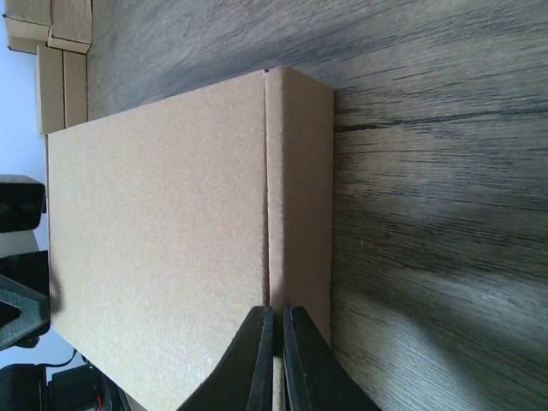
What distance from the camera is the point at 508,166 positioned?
2.87 inches

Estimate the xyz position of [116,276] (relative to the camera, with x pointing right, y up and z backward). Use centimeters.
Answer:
(-7.5, -3.5, -16.1)

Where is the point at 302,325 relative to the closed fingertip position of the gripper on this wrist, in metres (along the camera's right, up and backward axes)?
(0.006, 0.006, 0.017)

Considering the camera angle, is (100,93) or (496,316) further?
(100,93)

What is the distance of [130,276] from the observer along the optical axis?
151 mm

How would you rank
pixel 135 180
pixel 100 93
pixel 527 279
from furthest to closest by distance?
pixel 100 93
pixel 135 180
pixel 527 279

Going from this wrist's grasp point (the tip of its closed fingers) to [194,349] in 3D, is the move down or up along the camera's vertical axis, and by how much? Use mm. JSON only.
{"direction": "down", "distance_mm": 18}

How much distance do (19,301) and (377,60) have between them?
245 millimetres

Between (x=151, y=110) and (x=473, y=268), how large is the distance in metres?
0.122

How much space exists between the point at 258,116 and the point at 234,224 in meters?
0.033

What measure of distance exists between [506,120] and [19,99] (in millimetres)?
820

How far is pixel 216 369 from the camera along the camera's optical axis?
6.1 centimetres

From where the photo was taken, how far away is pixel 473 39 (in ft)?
0.254

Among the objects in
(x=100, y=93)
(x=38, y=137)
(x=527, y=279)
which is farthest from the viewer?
(x=38, y=137)

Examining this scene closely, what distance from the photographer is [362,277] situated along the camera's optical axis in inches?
4.20

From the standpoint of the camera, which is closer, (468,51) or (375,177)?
(468,51)

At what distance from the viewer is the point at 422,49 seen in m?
0.087

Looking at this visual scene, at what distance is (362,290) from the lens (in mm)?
106

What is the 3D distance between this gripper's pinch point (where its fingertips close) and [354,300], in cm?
2.9

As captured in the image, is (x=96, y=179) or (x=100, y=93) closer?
(x=96, y=179)

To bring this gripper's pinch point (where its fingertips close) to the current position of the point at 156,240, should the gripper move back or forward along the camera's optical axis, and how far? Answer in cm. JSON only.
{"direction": "forward", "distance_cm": 4.0}

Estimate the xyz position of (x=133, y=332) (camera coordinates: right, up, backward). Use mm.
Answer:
(-64, -59, -154)

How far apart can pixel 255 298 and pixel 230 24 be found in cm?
13.9

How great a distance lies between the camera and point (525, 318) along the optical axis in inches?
2.81

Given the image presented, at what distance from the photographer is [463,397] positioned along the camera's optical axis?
8.2 cm

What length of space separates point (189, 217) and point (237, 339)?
57mm

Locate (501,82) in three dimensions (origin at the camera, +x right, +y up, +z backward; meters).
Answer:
(0.051, 0.027, -0.073)
